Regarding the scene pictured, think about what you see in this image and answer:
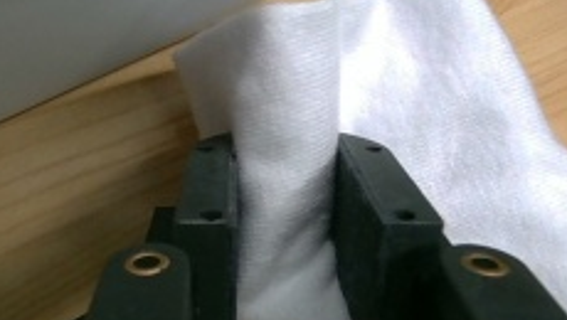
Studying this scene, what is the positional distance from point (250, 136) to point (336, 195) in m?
0.02

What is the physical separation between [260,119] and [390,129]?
7.3 cm

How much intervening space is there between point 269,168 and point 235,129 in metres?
0.01

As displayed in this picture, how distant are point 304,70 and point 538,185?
11.6 cm

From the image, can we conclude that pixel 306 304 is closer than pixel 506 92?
Yes

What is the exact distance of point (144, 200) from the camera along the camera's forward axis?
5.91 inches

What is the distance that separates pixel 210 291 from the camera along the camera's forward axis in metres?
0.08

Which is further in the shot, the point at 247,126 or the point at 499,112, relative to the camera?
the point at 499,112

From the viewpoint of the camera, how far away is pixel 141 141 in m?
0.15

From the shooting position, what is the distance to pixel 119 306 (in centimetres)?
6.1

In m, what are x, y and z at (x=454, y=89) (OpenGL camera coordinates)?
(0.055, 0.023, -0.180)

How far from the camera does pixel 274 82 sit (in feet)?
0.31

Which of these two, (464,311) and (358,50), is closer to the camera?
(464,311)

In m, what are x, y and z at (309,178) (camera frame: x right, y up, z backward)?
(0.004, -0.003, -0.100)

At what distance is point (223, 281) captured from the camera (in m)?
0.08

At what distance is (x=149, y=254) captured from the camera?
71mm

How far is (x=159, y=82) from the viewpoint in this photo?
6.45 inches

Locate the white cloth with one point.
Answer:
[449,139]
